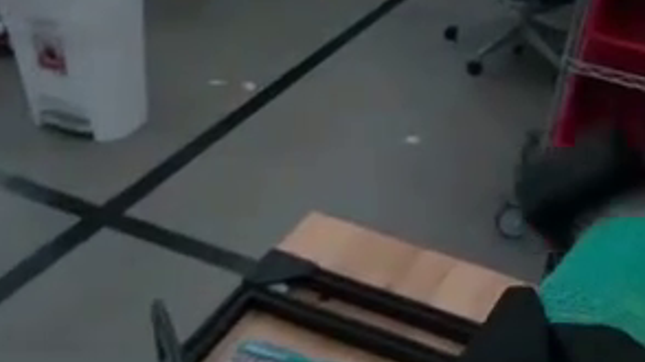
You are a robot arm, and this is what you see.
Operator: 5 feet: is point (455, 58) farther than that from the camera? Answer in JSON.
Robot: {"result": true}
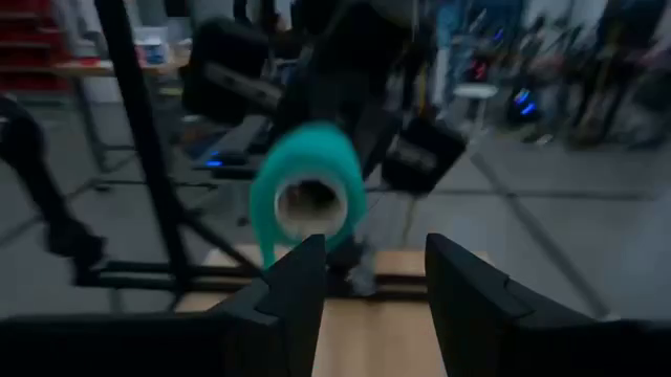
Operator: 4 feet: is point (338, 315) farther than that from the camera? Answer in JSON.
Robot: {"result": false}
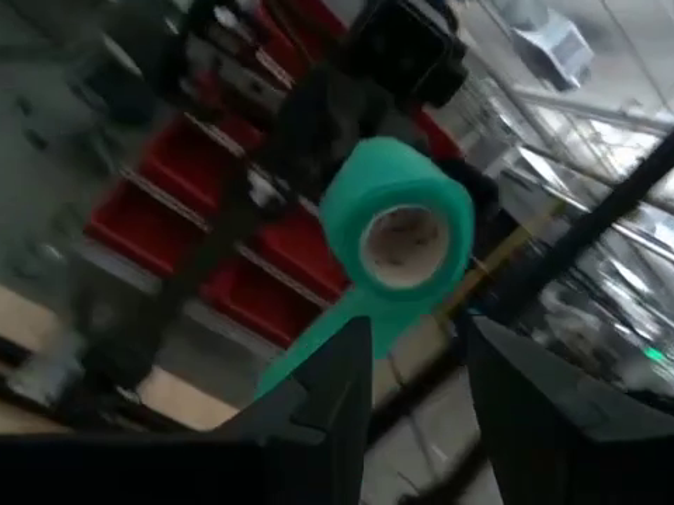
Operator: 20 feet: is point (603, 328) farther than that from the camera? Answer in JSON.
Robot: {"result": false}
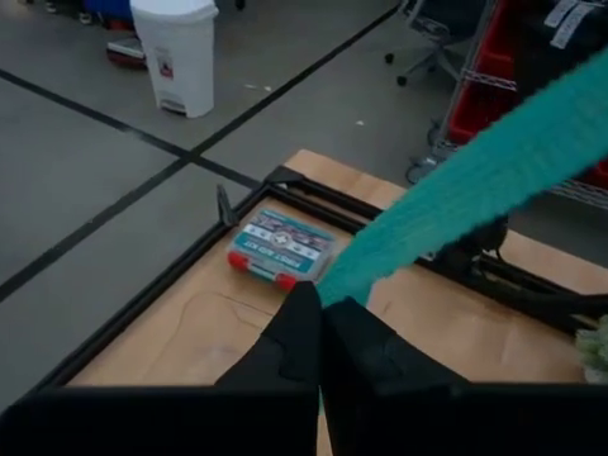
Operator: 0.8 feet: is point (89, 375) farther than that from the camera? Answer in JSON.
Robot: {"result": true}
